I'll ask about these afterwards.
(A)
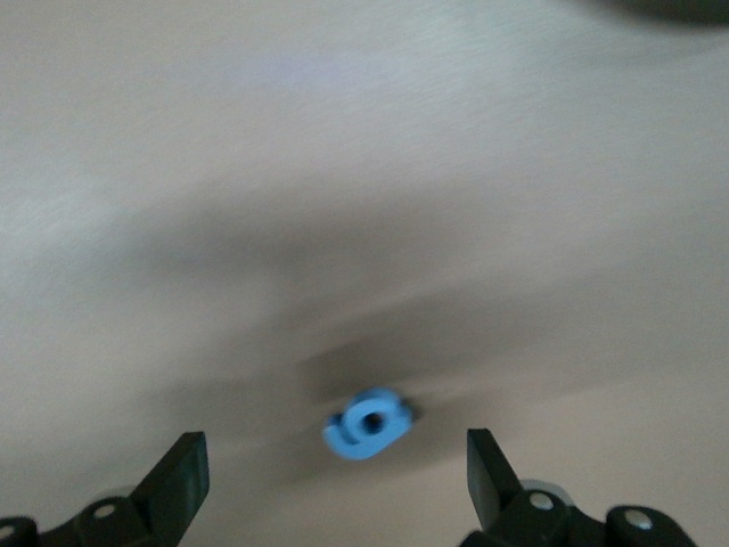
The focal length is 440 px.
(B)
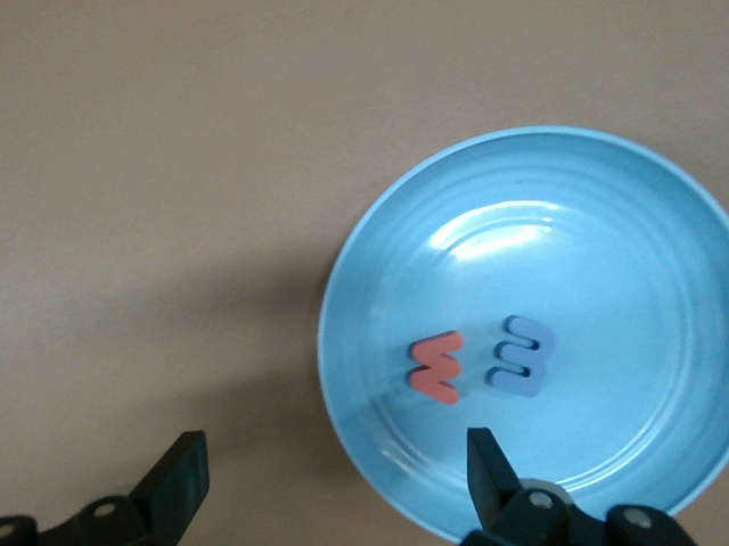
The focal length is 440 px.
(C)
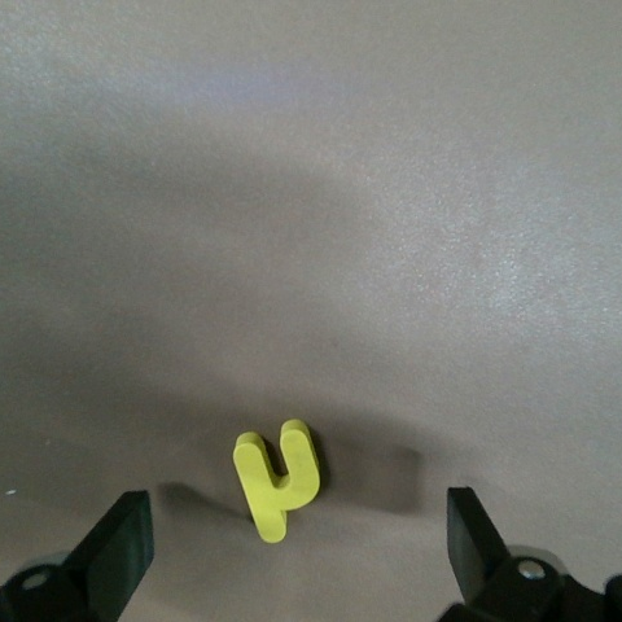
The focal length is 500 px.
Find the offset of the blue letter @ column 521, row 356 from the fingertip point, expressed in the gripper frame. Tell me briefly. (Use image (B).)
It needs 8.5 centimetres right, 1.5 centimetres up and 4.8 centimetres forward.
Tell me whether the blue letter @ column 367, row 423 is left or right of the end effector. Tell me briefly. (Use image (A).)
right
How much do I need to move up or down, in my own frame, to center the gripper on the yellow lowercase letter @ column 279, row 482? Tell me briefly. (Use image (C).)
0.8 centimetres up in the tool frame.
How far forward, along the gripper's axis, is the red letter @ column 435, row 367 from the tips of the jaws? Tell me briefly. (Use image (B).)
5.0 centimetres ahead.
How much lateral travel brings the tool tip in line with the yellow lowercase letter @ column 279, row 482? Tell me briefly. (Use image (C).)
0.6 centimetres left, approximately.
